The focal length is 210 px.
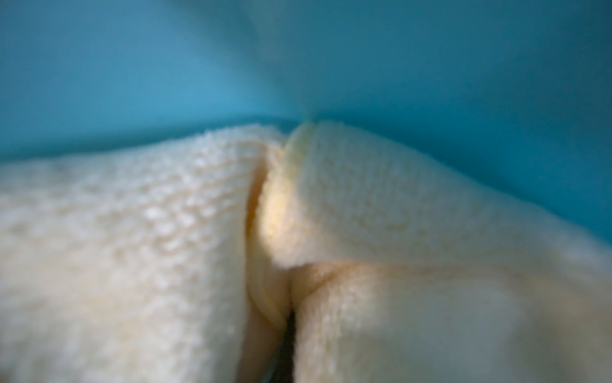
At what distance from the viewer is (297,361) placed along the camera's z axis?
7.1 cm
